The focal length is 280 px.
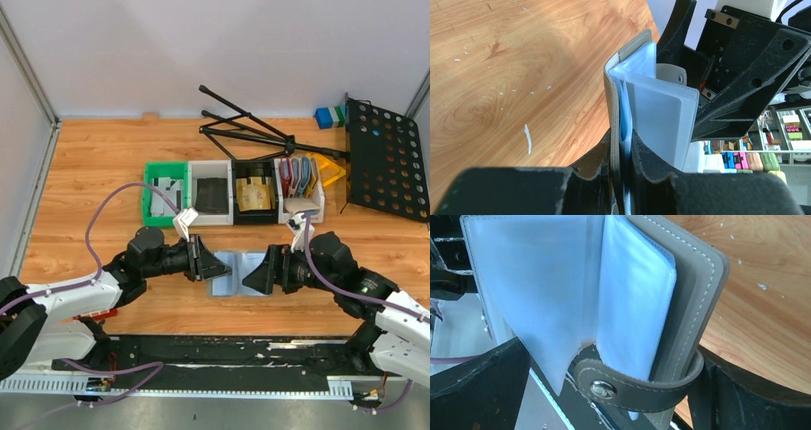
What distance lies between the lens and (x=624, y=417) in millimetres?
315

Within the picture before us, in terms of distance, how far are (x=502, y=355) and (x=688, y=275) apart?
79mm

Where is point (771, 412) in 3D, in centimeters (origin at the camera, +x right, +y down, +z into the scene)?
(3.3, 1.9, 6.2)

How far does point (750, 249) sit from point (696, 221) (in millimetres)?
53

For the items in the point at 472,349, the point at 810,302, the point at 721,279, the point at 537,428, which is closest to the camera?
the point at 721,279

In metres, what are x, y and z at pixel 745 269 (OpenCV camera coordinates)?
(0.097, -0.042, 0.219)

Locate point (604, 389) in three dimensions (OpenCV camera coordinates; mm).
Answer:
(-5, 22, 94)

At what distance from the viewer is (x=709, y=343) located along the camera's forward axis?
9.57 inches

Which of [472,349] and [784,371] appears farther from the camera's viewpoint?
[472,349]

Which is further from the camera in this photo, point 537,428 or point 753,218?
point 537,428

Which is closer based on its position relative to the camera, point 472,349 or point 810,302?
point 810,302

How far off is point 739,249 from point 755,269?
0.067ft

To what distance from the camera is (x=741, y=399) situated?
0.078m

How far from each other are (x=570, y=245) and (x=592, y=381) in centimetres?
5.4

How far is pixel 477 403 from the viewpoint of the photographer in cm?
9.4

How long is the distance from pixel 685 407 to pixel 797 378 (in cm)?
9.8

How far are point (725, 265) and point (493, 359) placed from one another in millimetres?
89

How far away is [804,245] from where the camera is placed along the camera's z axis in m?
0.192

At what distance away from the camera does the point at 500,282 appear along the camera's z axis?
11.4 centimetres

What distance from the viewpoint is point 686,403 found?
10.33 inches

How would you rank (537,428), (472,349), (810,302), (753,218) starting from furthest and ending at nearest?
1. (472,349)
2. (537,428)
3. (753,218)
4. (810,302)

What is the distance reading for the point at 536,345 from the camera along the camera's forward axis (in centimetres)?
13.2

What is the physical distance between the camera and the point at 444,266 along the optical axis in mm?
179
